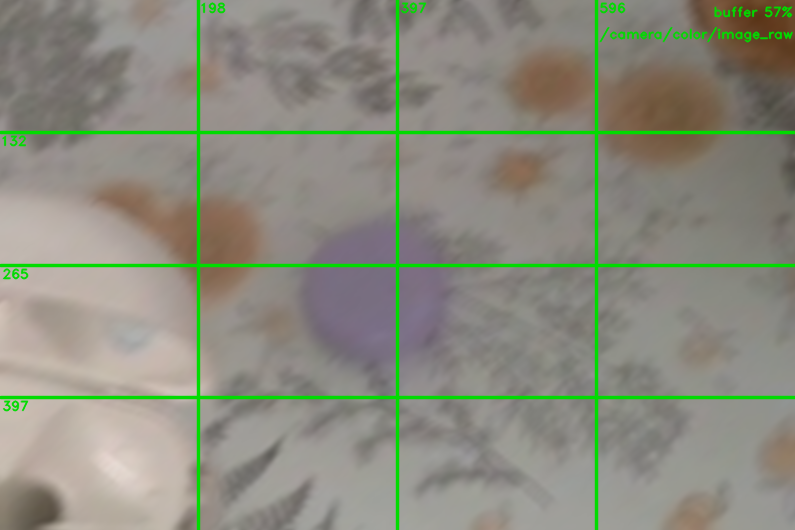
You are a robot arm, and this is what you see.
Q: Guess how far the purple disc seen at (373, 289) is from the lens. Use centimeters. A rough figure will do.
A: 43
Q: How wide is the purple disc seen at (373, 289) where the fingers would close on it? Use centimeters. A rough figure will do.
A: 5
